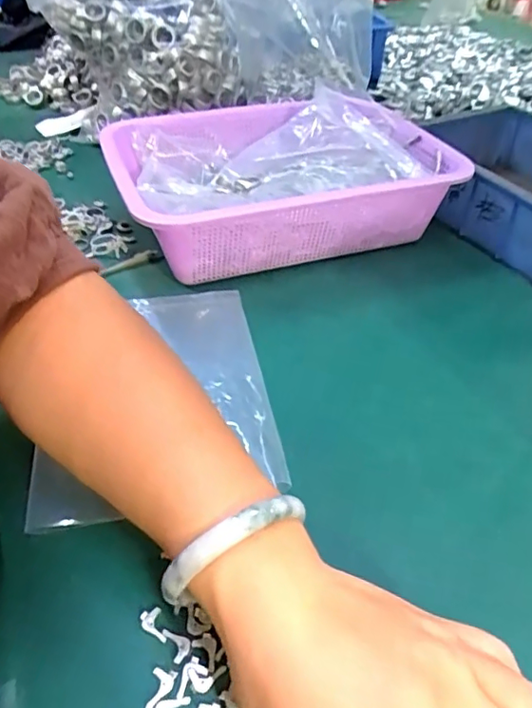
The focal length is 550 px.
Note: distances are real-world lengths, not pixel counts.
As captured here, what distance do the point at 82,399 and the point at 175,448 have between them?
0.048 m

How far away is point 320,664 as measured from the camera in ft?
0.603

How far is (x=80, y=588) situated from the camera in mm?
274

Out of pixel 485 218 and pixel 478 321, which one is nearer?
pixel 478 321

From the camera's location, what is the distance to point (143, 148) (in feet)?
1.762

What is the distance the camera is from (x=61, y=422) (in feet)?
0.820

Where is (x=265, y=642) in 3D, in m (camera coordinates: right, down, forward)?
(0.000, 0.101, 0.193)

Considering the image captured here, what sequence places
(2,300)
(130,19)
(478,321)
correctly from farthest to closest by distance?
(130,19)
(478,321)
(2,300)

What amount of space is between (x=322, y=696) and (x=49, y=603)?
0.153m

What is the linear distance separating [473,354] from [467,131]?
1.158 feet

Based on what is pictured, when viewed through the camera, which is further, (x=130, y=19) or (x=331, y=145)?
(x=130, y=19)

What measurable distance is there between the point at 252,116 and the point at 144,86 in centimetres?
14.3

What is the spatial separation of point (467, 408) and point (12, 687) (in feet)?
0.994

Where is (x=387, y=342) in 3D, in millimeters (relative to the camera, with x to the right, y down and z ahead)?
(93, -9, 420)

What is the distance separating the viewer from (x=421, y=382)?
0.387 meters

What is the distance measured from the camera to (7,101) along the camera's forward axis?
2.620ft

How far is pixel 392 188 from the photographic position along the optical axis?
0.442 meters

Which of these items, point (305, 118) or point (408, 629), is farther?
point (305, 118)

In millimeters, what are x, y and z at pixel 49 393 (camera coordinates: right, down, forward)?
(-99, 18, 250)

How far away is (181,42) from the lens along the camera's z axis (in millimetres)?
599

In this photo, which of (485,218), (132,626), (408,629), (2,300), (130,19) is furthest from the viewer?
(130,19)

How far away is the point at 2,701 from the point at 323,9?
2.212 feet

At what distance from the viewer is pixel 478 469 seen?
1.115ft
